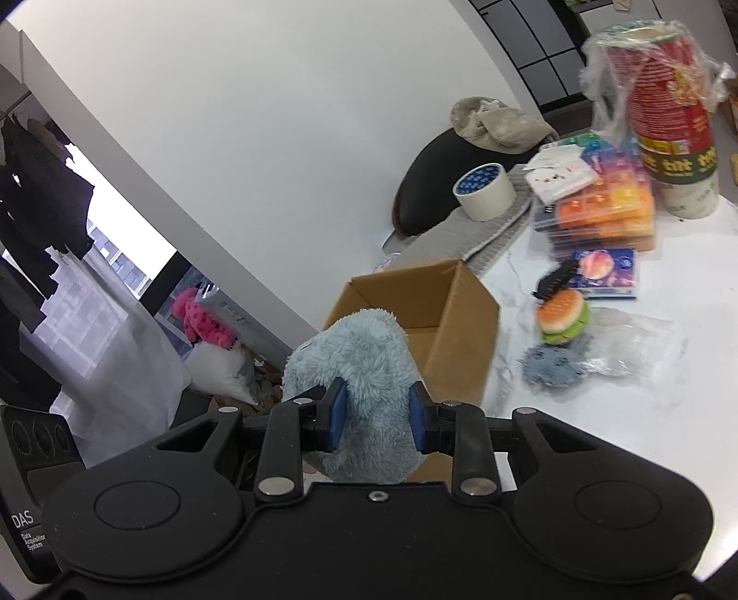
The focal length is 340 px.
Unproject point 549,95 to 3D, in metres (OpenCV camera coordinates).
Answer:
(1.276, -1.562, 1.984)

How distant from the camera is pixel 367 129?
0.978 metres

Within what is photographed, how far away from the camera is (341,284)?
0.878 metres

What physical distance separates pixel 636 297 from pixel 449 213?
73.7 centimetres

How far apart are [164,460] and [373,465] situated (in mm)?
95

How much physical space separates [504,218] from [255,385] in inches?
63.02

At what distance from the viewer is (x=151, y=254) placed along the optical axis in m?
1.797

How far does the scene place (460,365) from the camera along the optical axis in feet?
0.891

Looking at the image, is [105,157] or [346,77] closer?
[105,157]

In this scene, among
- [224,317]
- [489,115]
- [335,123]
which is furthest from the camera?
[224,317]

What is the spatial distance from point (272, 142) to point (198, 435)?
84.0cm

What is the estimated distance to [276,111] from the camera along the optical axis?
76.7cm

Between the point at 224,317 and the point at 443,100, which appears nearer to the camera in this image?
the point at 443,100

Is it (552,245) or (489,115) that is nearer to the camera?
(552,245)

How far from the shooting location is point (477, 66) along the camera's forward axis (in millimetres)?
700

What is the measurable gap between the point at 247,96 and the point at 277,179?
250 mm

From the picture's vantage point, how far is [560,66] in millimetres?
1747

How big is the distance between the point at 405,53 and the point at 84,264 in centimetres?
176.2

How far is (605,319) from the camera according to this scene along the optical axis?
0.827 ft

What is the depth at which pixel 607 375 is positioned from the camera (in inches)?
9.08

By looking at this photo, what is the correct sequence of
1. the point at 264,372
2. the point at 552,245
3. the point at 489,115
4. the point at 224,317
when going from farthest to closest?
the point at 264,372 → the point at 224,317 → the point at 489,115 → the point at 552,245

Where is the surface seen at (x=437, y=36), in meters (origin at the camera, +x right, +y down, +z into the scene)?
(0.147, -0.678, 0.665)

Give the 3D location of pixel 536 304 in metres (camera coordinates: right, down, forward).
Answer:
(0.168, -0.001, 0.340)
